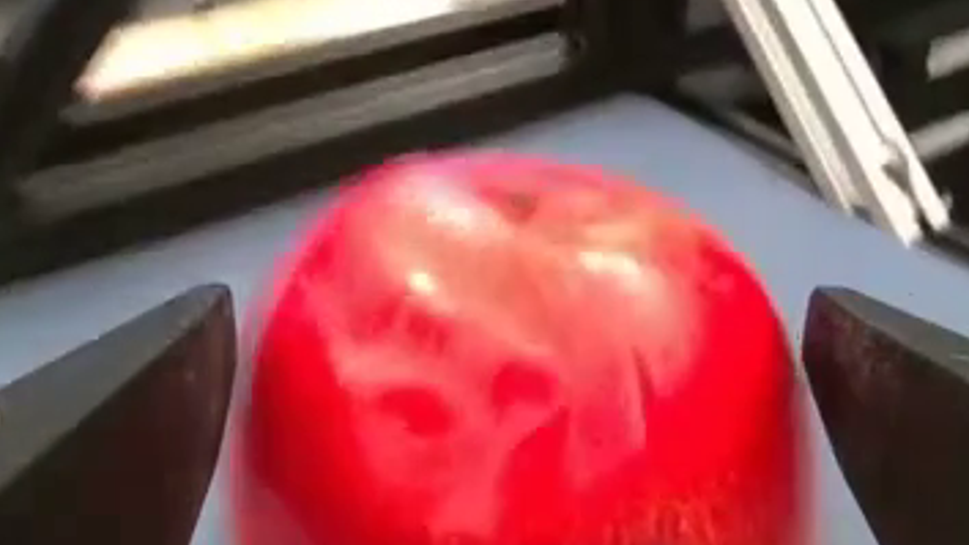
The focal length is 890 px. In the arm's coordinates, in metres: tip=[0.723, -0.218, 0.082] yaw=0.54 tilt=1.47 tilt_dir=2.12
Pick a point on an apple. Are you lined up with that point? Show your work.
Apple: pixel (524, 406)
Where the gripper would land if lowered vertically: (516, 339)
Error right in the image ≈ 0.000 m
Error up in the image ≈ -0.020 m
Image right, in the arm's axes = (cos(yaw), sin(yaw)) = (cos(0.54), sin(0.54)) = (0.858, 0.514)
Image up, in the arm's axes = (-sin(yaw), cos(yaw)) = (-0.514, 0.858)
Move = error right × image right + error up × image up = 0.000 × (0.858, 0.514) + (-0.020) × (-0.514, 0.858) = (0.010, -0.017) m
Goal = tip + move = (0.723, -0.218) + (0.010, -0.017) = (0.733, -0.235) m
Distance to move = √(0.010² + (-0.017)²) = 0.01972 m
Lined up (within 0.02 m)? 0.01972 < 0.02, so yes
